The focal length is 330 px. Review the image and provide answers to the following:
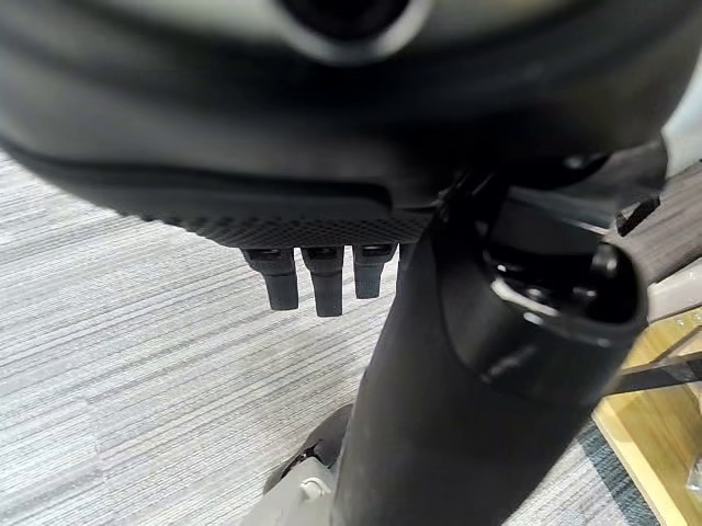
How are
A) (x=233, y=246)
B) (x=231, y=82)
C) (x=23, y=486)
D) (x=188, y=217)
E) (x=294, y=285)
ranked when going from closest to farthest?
1. (x=231, y=82)
2. (x=188, y=217)
3. (x=233, y=246)
4. (x=294, y=285)
5. (x=23, y=486)

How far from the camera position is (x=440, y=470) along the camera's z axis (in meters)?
0.074

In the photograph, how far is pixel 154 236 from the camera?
59.5 centimetres

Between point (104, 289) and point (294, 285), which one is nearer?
point (294, 285)

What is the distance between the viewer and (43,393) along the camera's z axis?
51.2 cm

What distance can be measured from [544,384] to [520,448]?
0.056ft

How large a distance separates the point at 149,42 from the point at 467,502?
0.328ft

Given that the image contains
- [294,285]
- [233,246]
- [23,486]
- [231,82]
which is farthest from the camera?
[23,486]

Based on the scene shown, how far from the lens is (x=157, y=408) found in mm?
526

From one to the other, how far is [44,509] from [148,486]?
0.483 feet

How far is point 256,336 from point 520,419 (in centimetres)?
55.9

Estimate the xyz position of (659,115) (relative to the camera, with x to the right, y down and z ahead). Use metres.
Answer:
(0.048, -0.026, 0.054)

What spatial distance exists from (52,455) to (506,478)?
0.691 m

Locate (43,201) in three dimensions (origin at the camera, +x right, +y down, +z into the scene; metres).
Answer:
(-0.572, -0.135, 0.589)

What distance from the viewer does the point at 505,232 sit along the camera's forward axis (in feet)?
0.205

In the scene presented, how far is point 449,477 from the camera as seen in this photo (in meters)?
0.074

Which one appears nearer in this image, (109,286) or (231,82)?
(231,82)

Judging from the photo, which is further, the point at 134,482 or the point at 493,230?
the point at 134,482

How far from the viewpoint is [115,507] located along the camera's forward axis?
19.15 inches

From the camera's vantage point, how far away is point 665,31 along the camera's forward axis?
43mm

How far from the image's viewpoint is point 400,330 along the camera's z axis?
74mm

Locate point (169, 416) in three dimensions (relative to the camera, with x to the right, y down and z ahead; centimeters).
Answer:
(-30.8, 21.9, 52.5)

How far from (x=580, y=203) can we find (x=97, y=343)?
68.3cm
